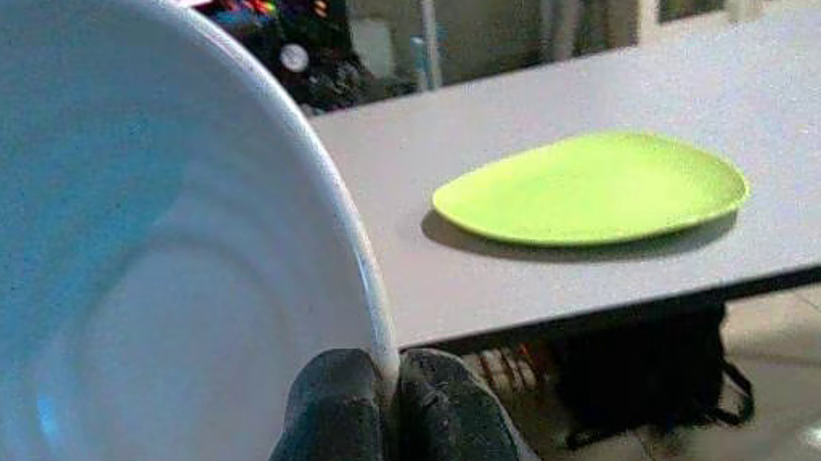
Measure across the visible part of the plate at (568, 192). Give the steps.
Physical size ≈ 22.0 cm
Endpoints: (436, 210), (736, 170)
Apparent size = √((736 − 436)² + (210 − 170)²) = 303 px
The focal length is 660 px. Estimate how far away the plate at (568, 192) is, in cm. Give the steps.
Distance from the camera = focal length × physical size / apparent size = 660 × 22.0 / 303 = 47.9 cm
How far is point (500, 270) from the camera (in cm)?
44.8
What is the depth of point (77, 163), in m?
0.14
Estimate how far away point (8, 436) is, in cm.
15.7
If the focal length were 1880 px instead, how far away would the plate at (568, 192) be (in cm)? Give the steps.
Distance from the camera = focal length × physical size / apparent size = 1880 × 22.0 / 303 = 136.5 cm
